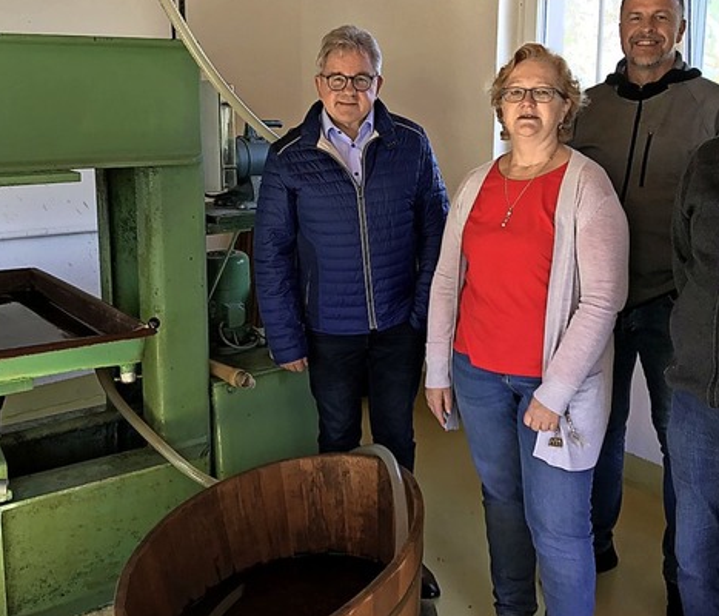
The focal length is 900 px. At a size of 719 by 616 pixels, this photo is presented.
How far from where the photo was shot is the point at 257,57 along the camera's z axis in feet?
13.0

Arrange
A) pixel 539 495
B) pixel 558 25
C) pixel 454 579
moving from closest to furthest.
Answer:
1. pixel 539 495
2. pixel 454 579
3. pixel 558 25

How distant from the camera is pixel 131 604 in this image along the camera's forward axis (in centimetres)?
170

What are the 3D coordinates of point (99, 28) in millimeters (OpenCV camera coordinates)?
(-1028, -1104, 3562)

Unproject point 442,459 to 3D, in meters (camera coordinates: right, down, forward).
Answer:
(0.30, 0.54, 3.21)

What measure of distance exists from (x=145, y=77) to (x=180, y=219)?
36 centimetres

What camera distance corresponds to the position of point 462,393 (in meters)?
1.92

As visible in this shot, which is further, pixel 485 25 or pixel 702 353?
pixel 485 25

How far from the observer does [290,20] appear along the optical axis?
402cm

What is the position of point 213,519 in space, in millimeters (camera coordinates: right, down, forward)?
(-325, 470, 2022)

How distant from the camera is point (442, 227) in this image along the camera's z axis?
7.18 feet

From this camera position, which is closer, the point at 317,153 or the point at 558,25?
the point at 317,153

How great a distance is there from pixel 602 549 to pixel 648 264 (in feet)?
2.91

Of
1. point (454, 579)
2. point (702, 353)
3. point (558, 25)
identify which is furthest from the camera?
point (558, 25)

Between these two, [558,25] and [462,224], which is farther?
[558,25]

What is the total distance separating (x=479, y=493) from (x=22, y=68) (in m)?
1.91

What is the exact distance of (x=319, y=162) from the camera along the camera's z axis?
2.06m

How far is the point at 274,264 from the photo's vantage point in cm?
213

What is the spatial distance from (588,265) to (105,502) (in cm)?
132

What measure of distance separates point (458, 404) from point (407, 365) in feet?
0.89

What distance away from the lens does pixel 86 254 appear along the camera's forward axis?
3763 millimetres

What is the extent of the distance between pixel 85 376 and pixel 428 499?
1.79m

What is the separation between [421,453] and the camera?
10.7 feet
